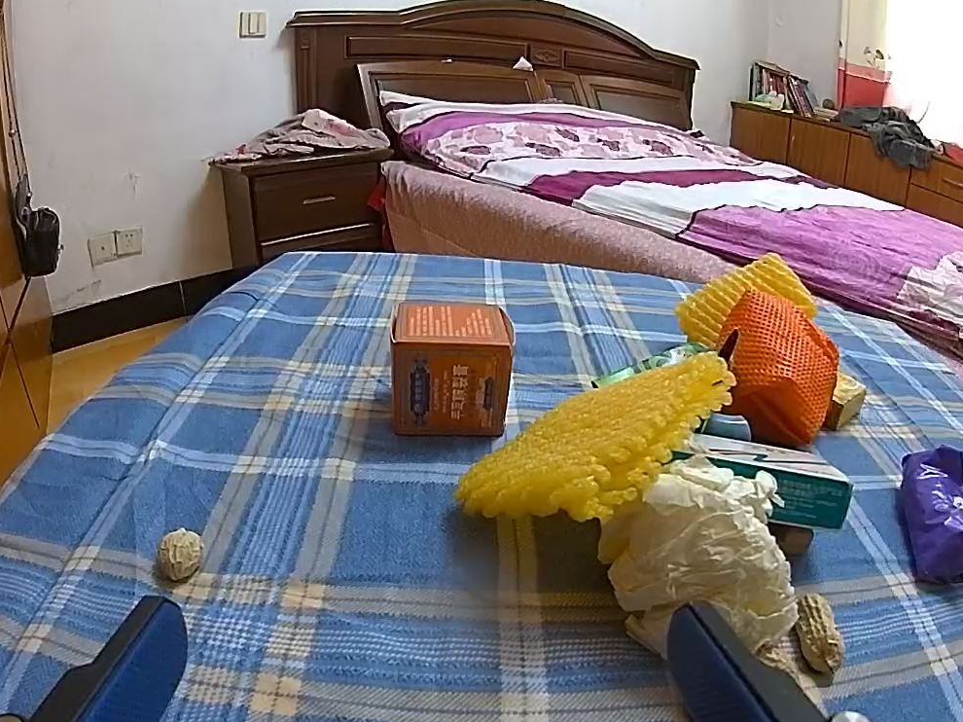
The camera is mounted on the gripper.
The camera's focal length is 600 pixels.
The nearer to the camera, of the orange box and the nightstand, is the orange box.
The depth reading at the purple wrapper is 166 mm.
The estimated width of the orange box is 48 mm.
